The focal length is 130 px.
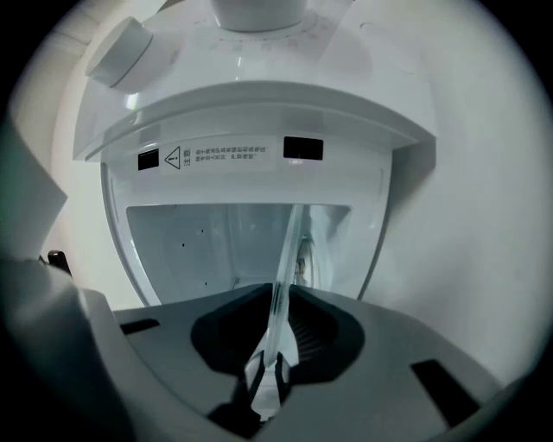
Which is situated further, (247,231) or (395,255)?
(247,231)

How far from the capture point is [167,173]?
6.3cm

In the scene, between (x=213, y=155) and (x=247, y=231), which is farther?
(x=247, y=231)

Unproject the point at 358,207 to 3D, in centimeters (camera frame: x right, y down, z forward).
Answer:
(5.5, -0.8, 8.1)

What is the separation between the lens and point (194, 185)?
0.066m

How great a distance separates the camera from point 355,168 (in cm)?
7.1

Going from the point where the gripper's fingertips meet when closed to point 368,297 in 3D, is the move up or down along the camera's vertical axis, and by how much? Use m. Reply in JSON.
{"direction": "down", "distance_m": 0.044}

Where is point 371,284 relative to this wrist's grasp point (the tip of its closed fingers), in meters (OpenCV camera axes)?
(0.119, 0.024, 0.020)

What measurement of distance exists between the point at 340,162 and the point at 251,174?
52 mm

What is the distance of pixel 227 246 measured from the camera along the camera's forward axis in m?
0.323

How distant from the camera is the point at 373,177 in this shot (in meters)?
0.074

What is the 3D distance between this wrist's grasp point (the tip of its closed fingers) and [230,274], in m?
0.273

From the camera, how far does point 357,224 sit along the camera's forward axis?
8.6cm

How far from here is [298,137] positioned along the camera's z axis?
62 millimetres

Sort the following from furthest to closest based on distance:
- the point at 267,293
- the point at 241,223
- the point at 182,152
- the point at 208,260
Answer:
1. the point at 241,223
2. the point at 208,260
3. the point at 267,293
4. the point at 182,152

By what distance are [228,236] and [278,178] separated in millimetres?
291

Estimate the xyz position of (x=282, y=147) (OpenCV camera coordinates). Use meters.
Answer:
(0.002, -0.038, 0.063)

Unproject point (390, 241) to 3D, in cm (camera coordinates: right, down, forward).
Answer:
(11.2, 2.2, 10.6)

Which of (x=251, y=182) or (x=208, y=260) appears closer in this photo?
(x=251, y=182)

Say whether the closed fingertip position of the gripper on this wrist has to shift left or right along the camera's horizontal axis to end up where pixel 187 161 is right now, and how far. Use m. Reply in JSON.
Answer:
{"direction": "left", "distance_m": 0.043}

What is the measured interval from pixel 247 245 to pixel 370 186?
1.040ft

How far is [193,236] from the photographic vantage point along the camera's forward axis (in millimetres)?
220

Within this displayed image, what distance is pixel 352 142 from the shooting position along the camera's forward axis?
0.212ft

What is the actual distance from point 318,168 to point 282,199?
0.031 meters

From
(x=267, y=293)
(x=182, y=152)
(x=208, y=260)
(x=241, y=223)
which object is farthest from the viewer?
(x=241, y=223)

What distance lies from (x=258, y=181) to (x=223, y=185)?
0.064 ft

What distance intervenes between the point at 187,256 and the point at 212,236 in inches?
3.06
